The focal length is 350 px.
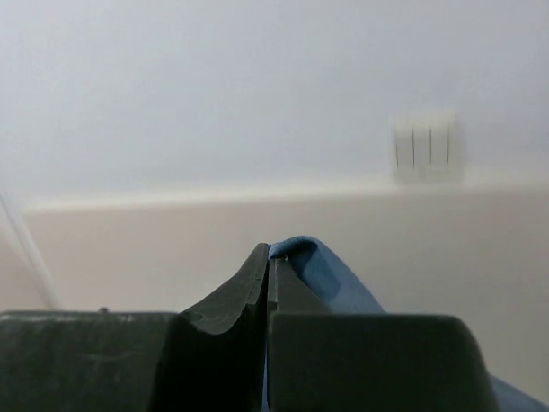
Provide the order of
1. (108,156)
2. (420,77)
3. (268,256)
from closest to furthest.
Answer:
(268,256) < (420,77) < (108,156)

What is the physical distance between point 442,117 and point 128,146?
0.524 m

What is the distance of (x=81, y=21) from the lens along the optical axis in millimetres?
575

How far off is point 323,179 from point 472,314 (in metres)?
0.315

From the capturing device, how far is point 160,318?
0.034m

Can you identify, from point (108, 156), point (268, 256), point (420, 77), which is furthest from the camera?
point (108, 156)

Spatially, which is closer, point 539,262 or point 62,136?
point 539,262

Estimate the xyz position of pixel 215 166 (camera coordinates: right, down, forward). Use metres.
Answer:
(-0.104, -0.068, 0.609)

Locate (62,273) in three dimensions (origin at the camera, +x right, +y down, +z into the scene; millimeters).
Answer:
(-504, 159, 839)

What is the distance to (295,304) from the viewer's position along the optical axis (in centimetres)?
8.4

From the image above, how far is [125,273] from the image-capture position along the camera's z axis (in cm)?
77.3

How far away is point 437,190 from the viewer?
0.500 meters

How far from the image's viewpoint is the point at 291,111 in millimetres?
535

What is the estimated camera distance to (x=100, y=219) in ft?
2.388

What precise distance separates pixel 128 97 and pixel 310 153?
32.5cm

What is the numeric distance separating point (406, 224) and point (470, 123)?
0.163 meters

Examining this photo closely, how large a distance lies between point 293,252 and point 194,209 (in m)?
0.534

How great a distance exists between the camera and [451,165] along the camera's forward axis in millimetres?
493

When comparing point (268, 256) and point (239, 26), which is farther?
point (239, 26)

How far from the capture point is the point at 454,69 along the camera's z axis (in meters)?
0.453

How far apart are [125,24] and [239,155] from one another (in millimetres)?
269

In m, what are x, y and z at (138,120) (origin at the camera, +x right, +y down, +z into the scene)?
(-0.238, -0.148, 0.617)

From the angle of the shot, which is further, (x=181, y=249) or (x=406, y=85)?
(x=181, y=249)
